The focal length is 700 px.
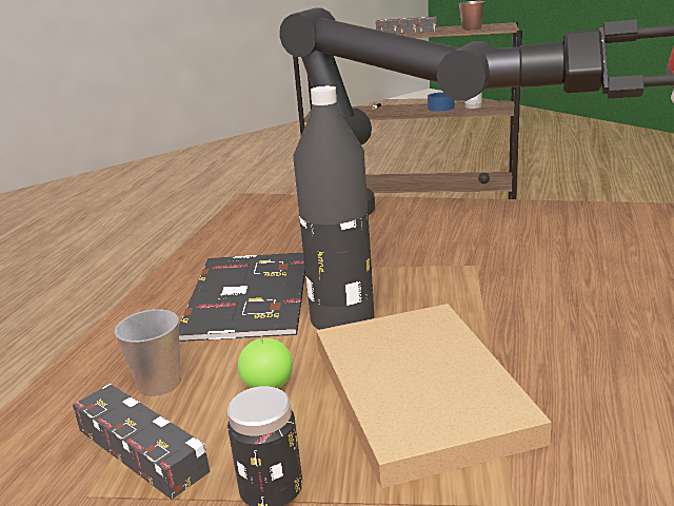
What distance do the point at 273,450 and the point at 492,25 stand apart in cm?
218.1

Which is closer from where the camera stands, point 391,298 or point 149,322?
point 149,322

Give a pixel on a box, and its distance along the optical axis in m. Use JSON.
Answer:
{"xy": [142, 440], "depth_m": 0.695}

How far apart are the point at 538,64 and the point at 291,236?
502 mm

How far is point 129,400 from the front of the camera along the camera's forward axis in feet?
2.489

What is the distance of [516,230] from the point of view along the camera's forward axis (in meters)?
1.182

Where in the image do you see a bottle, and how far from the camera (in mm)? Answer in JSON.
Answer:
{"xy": [333, 216], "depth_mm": 851}

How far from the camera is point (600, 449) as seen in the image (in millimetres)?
690

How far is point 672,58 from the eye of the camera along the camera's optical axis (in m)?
0.954

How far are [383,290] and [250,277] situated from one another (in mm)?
207

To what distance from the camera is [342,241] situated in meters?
0.867

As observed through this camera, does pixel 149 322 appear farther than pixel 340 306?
No

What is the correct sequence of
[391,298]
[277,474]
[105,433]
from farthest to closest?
[391,298], [105,433], [277,474]

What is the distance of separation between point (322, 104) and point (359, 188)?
10.9 centimetres

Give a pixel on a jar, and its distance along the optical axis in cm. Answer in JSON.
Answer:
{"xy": [264, 447], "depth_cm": 61.2}

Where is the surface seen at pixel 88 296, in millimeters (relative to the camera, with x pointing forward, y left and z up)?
(2669, 944, -166)

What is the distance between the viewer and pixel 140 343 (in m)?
0.782

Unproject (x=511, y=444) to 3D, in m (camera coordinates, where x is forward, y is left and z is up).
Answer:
(0.682, -0.170, -0.186)

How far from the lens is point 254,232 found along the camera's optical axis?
1.262 m

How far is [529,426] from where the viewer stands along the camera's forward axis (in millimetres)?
680
